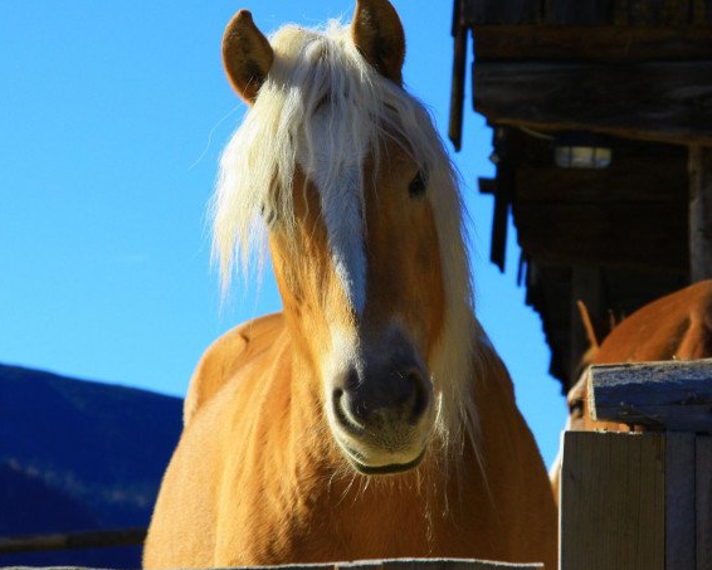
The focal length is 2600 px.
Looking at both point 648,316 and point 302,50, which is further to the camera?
point 648,316

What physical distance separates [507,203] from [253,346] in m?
8.87

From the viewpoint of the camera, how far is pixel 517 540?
21.0 feet

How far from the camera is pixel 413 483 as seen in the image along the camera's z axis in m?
6.21

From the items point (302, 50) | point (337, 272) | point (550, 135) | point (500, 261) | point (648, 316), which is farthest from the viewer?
point (500, 261)

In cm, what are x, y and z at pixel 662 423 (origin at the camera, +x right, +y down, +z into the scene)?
(44, 20, 372)

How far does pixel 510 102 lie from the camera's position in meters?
14.2

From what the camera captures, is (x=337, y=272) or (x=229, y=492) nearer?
(x=337, y=272)

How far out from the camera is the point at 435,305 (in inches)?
242

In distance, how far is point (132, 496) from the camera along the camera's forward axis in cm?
2171

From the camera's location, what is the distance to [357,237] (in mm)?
5629

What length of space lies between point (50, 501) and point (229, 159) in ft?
44.7

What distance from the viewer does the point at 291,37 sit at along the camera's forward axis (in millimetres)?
6773

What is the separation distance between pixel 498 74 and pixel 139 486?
28.1ft

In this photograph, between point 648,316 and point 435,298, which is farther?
point 648,316

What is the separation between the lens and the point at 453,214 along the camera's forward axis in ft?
20.5

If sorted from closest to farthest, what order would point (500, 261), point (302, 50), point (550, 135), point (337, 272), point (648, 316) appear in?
point (337, 272)
point (302, 50)
point (648, 316)
point (550, 135)
point (500, 261)

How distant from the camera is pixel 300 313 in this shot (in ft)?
20.0

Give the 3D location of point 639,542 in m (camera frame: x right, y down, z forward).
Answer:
(0.39, 0.36, 3.58)

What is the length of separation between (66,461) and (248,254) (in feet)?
48.4

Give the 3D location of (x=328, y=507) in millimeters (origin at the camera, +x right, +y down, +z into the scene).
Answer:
(-64, 527, 6157)

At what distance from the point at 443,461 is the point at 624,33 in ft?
26.9

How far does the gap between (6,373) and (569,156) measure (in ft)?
24.8
